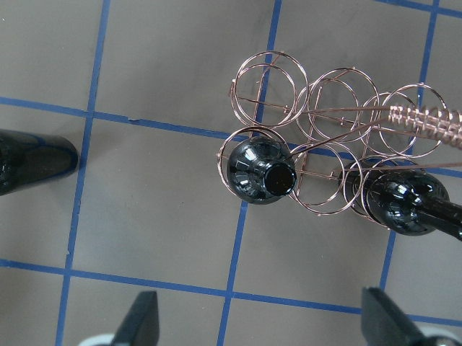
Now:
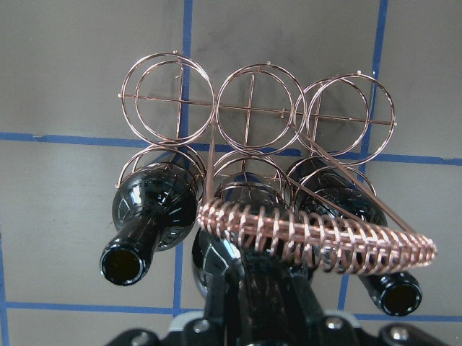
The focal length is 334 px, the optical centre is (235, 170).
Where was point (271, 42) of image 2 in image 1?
[337, 63]
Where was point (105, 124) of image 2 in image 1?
[191, 115]
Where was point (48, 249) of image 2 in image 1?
[120, 222]
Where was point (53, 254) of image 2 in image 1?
[125, 227]
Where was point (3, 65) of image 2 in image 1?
[113, 57]
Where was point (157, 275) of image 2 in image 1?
[215, 257]
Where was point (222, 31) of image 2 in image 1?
[299, 49]
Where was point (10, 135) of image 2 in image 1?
[107, 116]
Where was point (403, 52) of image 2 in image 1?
[443, 82]
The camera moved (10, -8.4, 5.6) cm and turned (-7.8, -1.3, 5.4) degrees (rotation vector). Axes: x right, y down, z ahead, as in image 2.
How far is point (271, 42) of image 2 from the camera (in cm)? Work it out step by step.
In image 1: (337, 63)
Lens distortion: small
Corrected for the turn = (337, 63) rotated by (7.8, 1.3, -5.4) degrees = (338, -1)
Shift in x = 338 − 271 = 67 px
Pixels from centre = 338 − 235 = 103 px
Depth = (focal length × move right − pixels from centre × move ahead) / shift = (334 × 10 − 103 × 5.6) / 67 = (3340 − 576.8) / 67 = 2763.2 / 67 = 41.2 cm
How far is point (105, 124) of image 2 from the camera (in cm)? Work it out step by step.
In image 1: (191, 115)
Lens distortion: small
Corrected for the turn = (191, 115) rotated by (7.8, 1.3, -5.4) degrees = (190, 71)
Shift in x = 190 − 105 = 85 px
Pixels from centre = 190 − 235 = -45 px
Depth = (focal length × move right − pixels from centre × move ahead) / shift = (334 × 10 − (-45) × 5.6) / 85 = (3340 − (-252)) / 85 = 3592 / 85 = 42.3 cm
